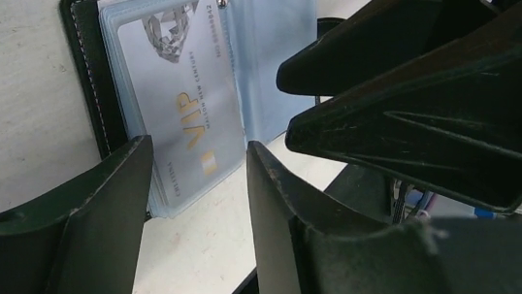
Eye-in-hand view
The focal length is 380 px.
The longest side of the white credit card is approximately 9cm.
Between the white credit card and the card holder at x=267, y=16, the one more in the foreground is the white credit card.
